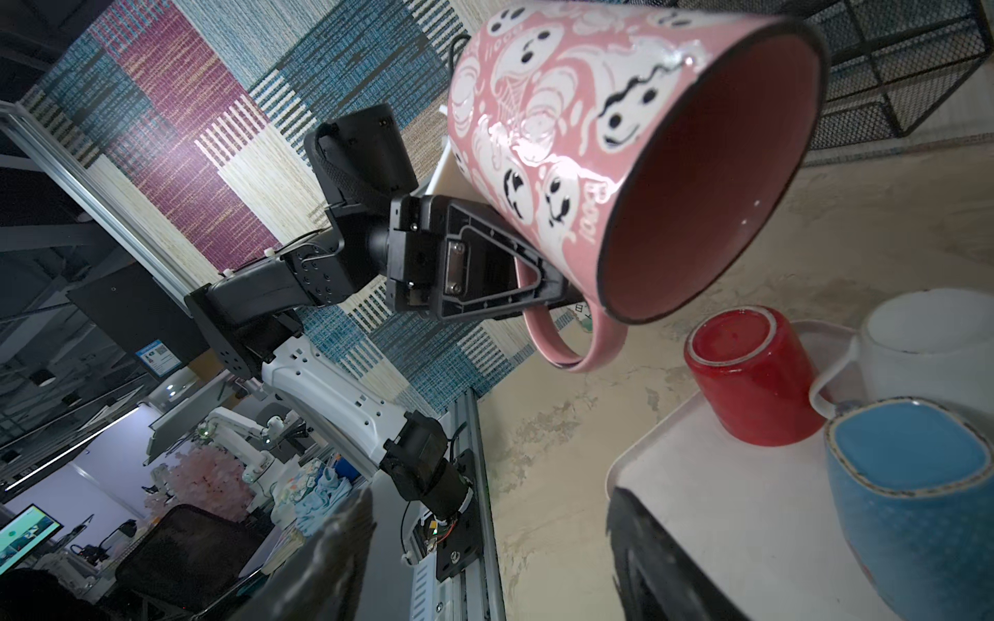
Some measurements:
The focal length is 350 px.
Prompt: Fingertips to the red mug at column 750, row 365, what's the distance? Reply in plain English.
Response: The distance from the fingertips to the red mug at column 750, row 365 is 27.7 cm.

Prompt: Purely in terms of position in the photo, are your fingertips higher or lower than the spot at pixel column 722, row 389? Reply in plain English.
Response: In the photo, the fingertips appear lower than the spot at pixel column 722, row 389.

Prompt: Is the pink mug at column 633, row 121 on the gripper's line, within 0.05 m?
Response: no

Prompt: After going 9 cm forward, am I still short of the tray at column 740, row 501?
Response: yes

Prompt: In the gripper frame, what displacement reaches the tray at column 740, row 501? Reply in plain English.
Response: Measured from the fingertips in the end effector's frame, the tray at column 740, row 501 lies 20.6 cm right, 17.6 cm down and 13.2 cm forward.

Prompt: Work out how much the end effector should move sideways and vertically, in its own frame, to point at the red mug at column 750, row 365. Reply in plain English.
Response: To center the red mug at column 750, row 365 on the tool axis, the gripper moves 20.6 cm right and 7.5 cm down.

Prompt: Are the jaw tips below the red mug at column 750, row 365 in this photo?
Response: Yes.

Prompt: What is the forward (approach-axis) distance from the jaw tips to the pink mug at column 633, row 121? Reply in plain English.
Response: Looking down the gripper's axis, the fingertips are behind the pink mug at column 633, row 121 by 3.6 cm.

